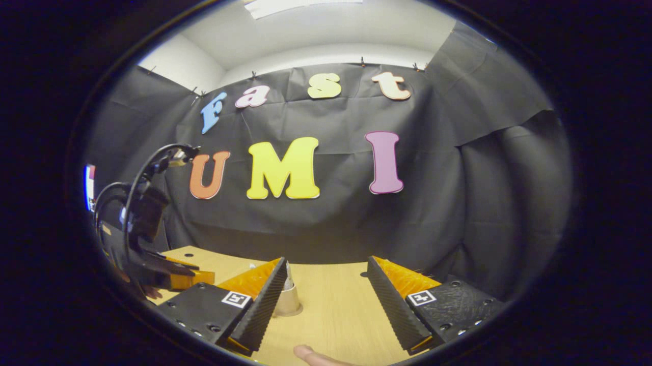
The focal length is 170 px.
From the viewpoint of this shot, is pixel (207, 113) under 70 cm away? No.
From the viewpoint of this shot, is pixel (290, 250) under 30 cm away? No.
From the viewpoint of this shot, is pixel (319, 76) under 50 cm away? No.
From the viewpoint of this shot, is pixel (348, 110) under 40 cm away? No.
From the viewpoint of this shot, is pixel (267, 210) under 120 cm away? Yes.
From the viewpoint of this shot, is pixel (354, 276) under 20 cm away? No.
